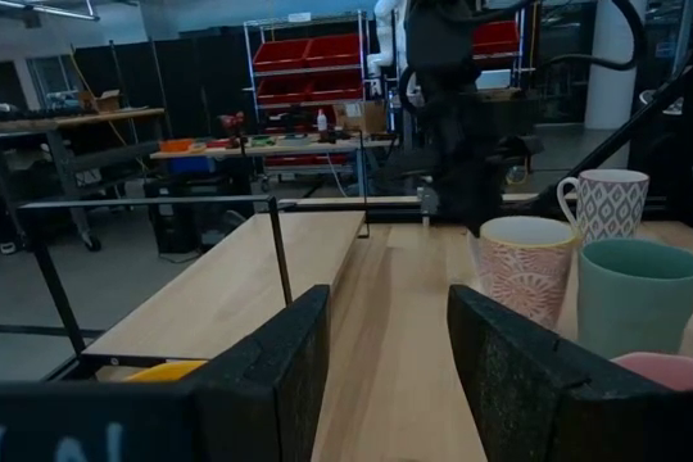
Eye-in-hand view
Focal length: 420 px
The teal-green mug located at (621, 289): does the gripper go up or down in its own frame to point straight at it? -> down
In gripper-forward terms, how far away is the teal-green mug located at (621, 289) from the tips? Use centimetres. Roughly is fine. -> ~19 centimeters
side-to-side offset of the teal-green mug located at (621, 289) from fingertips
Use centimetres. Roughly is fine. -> right by 19 centimeters
